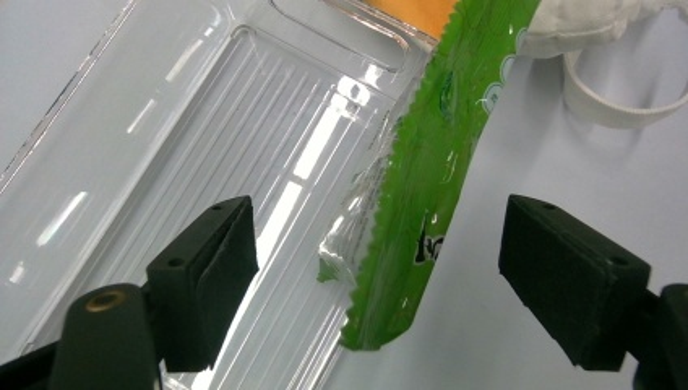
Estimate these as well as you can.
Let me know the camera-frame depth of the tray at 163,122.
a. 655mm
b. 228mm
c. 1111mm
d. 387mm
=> b
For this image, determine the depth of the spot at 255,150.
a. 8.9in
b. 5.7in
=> a
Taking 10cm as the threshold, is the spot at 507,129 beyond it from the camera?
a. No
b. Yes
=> b
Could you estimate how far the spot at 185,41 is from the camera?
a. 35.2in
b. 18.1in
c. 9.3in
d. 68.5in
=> c
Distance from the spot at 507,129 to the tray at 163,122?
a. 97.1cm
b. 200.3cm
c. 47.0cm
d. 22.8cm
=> d
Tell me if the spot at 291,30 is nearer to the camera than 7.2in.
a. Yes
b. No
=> b
